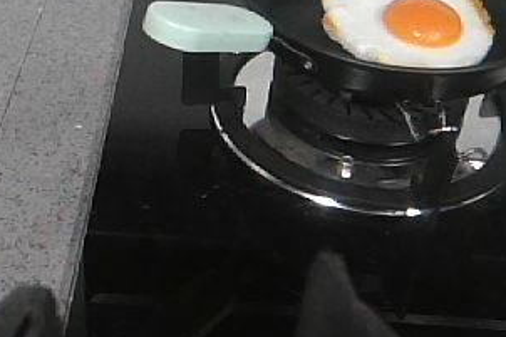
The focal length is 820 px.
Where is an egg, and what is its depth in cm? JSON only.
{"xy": [402, 15], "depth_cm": 42.6}
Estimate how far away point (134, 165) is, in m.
0.441
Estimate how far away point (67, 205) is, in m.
0.420
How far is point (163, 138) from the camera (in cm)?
45.9
